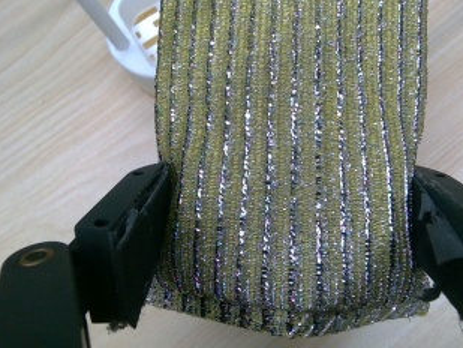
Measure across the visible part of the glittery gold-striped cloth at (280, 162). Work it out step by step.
Physical size: about 6.5 cm
Edge pixels: (171, 162), (412, 162)
Apparent size = 412 - 171 = 241 px
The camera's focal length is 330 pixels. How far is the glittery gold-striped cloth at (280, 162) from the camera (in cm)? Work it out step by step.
Depth = focal length * physical size / apparent size = 330 * 6.5 / 241 = 8.9 cm
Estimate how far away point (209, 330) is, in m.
0.15
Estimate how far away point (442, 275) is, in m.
0.08
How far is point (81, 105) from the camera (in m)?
0.18
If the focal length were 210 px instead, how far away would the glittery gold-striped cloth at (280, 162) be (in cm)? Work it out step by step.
Depth = focal length * physical size / apparent size = 210 * 6.5 / 241 = 5.7 cm
